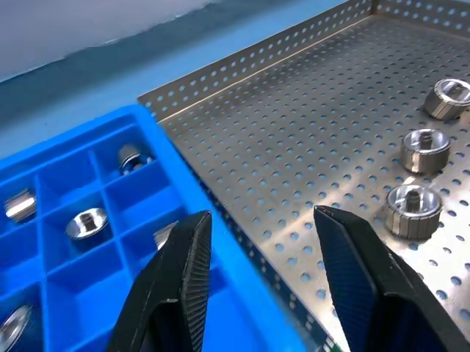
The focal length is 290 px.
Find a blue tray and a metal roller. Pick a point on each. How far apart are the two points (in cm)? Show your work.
Blue tray: pixel (76, 289), depth ≈ 21.4 cm
Metal roller: pixel (413, 205), depth ≈ 20.6 cm
Gap in the image plane ≈ 25.5 cm
Depth gap = 21.4 - 20.6 = 0.8 cm
Straight-line distance = √(gap in the image plane² + depth gap²) = √(25.5² + 0.8²) = 25.5 cm
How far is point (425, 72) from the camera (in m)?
0.340
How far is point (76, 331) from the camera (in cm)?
19.1
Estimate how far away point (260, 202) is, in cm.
25.8
